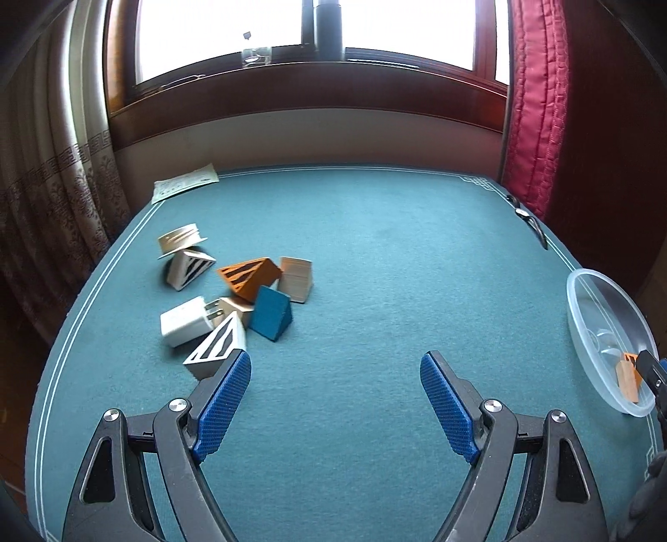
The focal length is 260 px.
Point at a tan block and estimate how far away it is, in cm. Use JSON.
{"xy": [296, 279], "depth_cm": 23.4}
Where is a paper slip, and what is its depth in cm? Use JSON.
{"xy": [184, 184], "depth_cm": 43.6}
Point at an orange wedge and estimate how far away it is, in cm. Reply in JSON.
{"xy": [250, 275], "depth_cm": 20.7}
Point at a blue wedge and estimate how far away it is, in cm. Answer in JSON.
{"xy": [271, 313], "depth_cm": 20.4}
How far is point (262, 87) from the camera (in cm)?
42.4
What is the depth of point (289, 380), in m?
0.179
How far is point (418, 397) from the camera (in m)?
0.168
